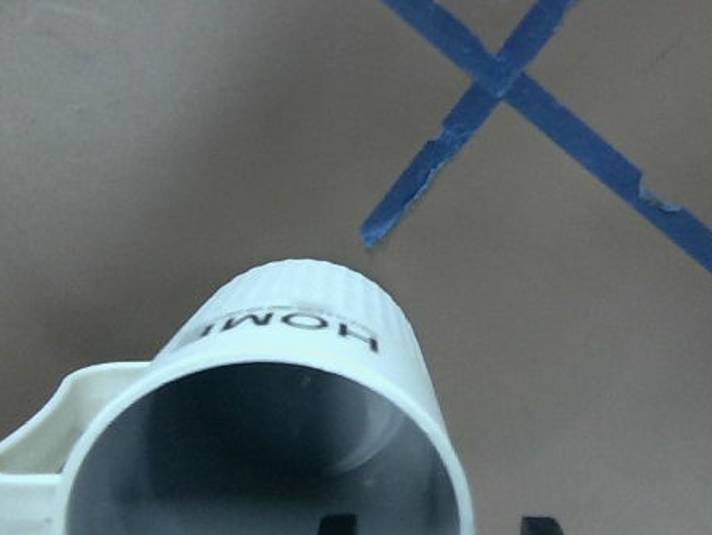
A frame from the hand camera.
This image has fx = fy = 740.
**Question:** Compute the depth of the spot at pixel (460, 212) in camera coordinates. Measure in centimetres. Use a full sentence.
**Answer:** The camera is separated from the spot at pixel (460, 212) by 24.0 centimeters.

**Question:** Can you tell how far the spot at pixel (506, 63) is from the camera (centimetres)? Use a full sentence.
**Answer:** The distance between the camera and the spot at pixel (506, 63) comes out to 23.1 centimeters.

**Question:** How far does the spot at pixel (652, 140) lie from the point of view of this shot (centimetres)? Use a full sentence.
**Answer:** By my estimate, the spot at pixel (652, 140) is 23.6 centimeters from the camera.

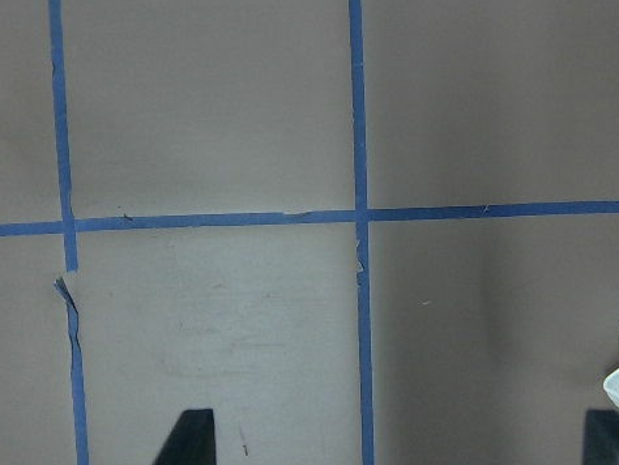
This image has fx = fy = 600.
**Question:** Compute the depth of the spot at pixel (195, 419) in camera coordinates. Measure in centimetres. Use a full sentence.
**Answer:** The camera is separated from the spot at pixel (195, 419) by 14.1 centimeters.

**Question:** Can you tell how far the spot at pixel (539, 143) is from the camera (centimetres)? Use a full sentence.
**Answer:** The distance between the camera and the spot at pixel (539, 143) comes out to 47.5 centimeters.

**Question:** How far does the spot at pixel (331, 143) lie from the point of view of this shot (centimetres)? Use a full sentence.
**Answer:** By my estimate, the spot at pixel (331, 143) is 48.8 centimeters from the camera.

